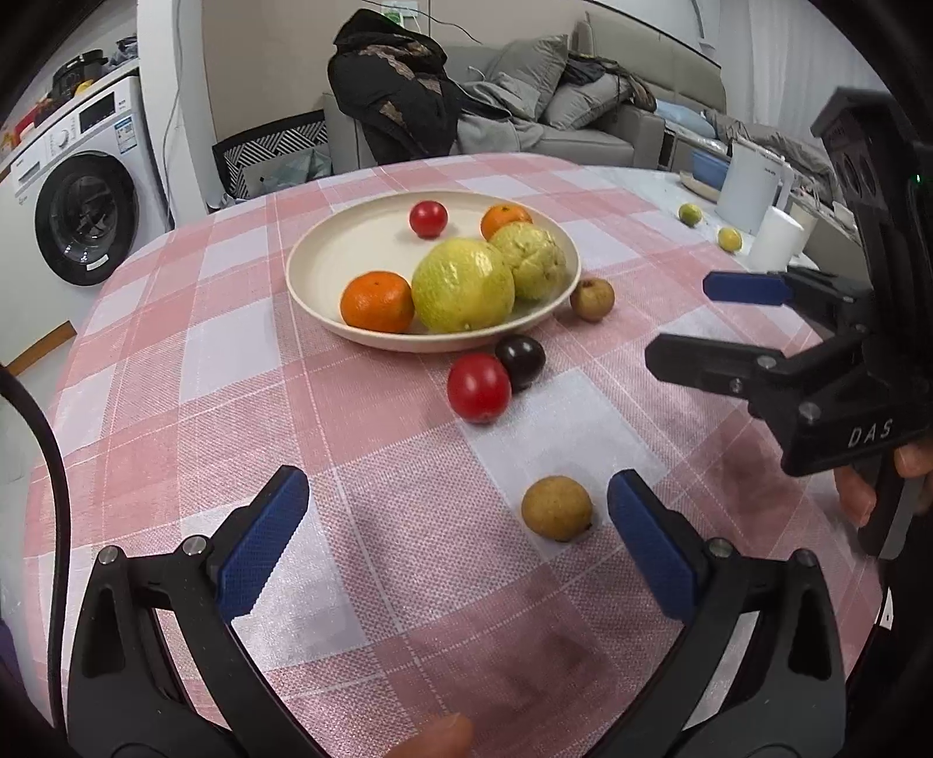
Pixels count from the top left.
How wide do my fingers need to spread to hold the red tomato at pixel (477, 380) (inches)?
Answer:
1.1in.
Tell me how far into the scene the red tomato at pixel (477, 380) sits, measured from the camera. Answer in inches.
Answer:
6.0in.
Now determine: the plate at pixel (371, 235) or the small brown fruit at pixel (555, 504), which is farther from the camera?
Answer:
The plate.
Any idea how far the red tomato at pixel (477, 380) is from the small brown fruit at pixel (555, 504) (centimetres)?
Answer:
6.1cm.
